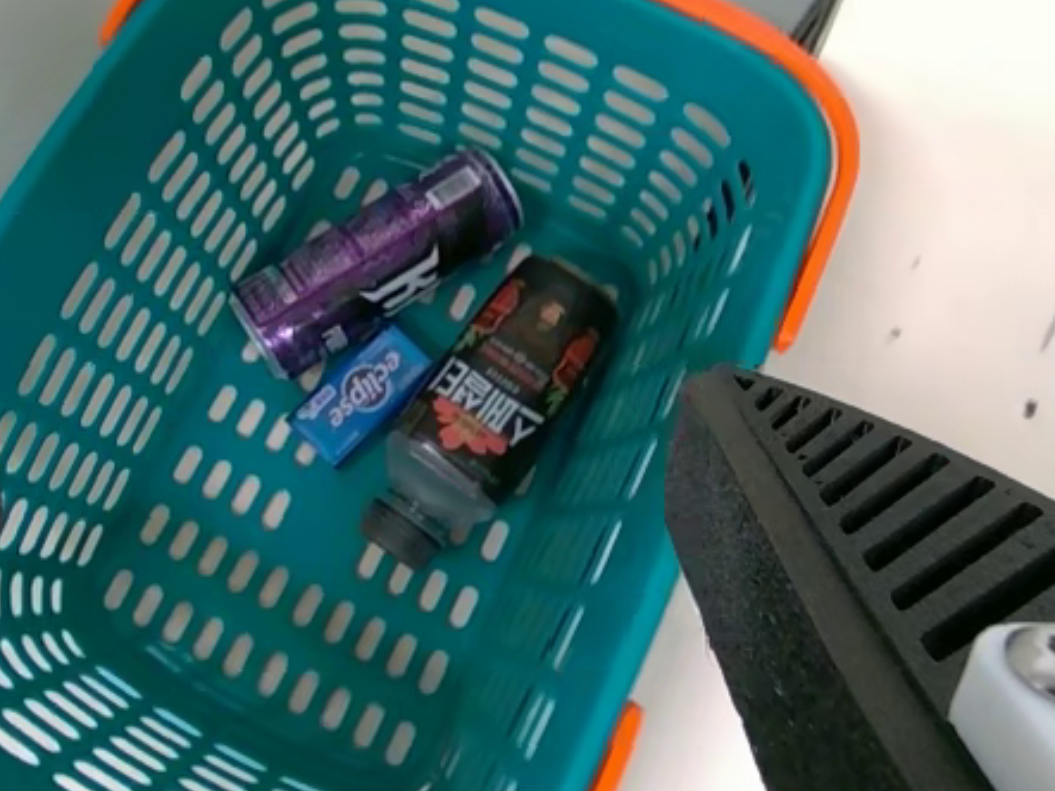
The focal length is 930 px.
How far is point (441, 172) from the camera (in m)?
0.48
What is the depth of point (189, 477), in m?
0.49
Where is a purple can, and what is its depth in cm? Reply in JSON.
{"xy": [377, 263], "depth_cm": 46.5}
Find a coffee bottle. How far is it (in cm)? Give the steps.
Pixel: (503, 389)
Opposite edges: (388, 548), (587, 280)
Apparent span = sqrt((587 - 388)^2 + (548 - 280)^2) = 334 px
Real span: about 15.9 cm
Distance from the camera = focal length * real span / apparent span = 930 * 15.9 / 334 = 44.3 cm
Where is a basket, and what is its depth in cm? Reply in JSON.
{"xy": [63, 196], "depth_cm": 34.0}
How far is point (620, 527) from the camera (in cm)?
33.5
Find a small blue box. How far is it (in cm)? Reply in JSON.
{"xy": [363, 389], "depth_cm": 48.0}
